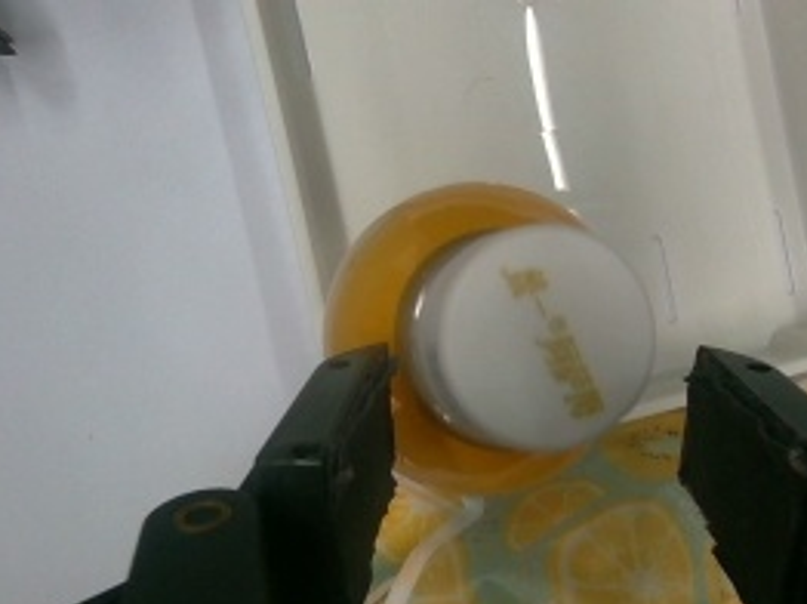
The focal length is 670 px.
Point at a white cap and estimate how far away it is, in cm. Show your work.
Location: (531, 331)
Opposite edges: (529, 226), (529, 448)
Size in pixels = 448 - 226 = 222 px
Actual size ≈ 3.4 cm
Distance = focal length · actual size / size in pixels = 670 · 3.4 / 222 = 10.3 cm
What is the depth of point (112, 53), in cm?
22.8
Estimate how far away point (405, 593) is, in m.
0.20
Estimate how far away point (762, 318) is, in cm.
27.3
